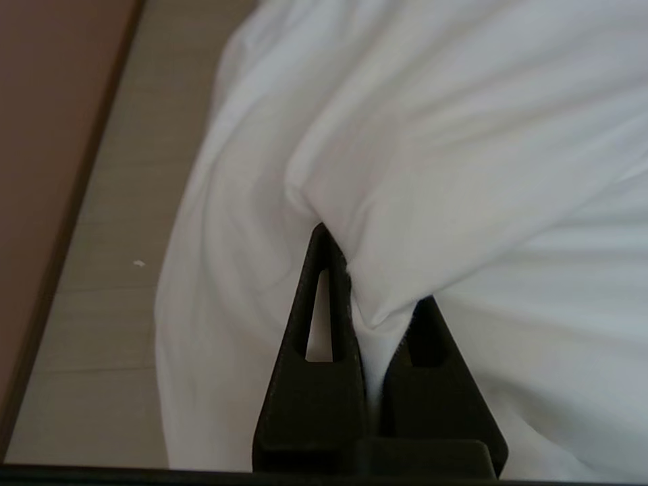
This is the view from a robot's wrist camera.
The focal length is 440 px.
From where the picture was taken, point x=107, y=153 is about 128 cm away.
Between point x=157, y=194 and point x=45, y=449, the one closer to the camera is point x=45, y=449.
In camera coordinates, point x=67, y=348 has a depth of 97 cm.
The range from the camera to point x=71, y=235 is 112 cm.
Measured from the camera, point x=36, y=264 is 99 cm away.
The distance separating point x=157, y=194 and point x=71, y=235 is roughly 24 cm.
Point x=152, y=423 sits 87 cm from the camera.
